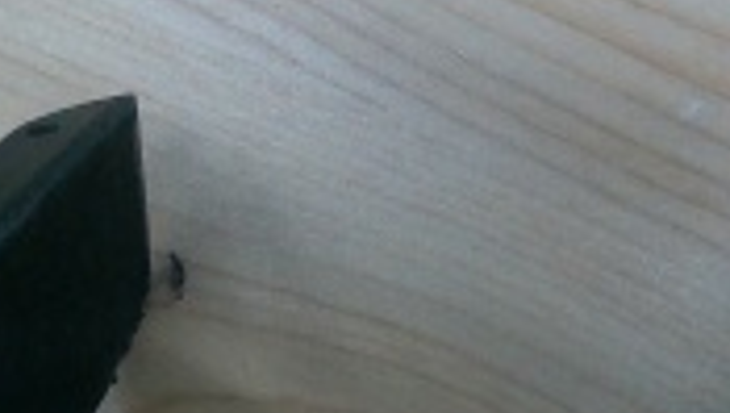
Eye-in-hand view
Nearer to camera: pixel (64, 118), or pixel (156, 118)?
pixel (64, 118)
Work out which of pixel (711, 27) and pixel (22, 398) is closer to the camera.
pixel (22, 398)
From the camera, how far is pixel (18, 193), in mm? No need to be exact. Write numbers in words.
seventy-two millimetres
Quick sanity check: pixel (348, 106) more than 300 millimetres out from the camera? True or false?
false
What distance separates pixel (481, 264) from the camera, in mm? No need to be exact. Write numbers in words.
one hundred four millimetres
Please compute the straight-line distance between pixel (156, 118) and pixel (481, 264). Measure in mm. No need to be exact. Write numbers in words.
forty-four millimetres
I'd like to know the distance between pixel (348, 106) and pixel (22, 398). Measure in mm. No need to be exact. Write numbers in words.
fifty-four millimetres
